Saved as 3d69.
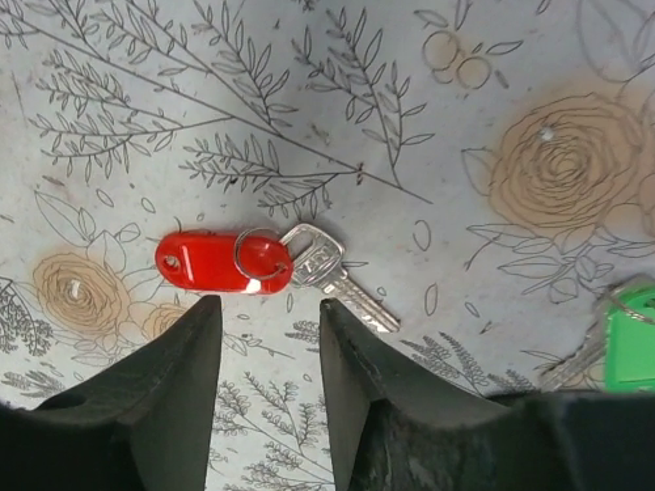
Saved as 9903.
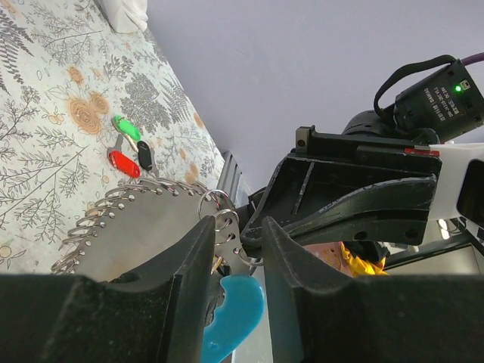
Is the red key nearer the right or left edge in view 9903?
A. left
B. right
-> A.
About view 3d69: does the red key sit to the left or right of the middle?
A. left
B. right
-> A.
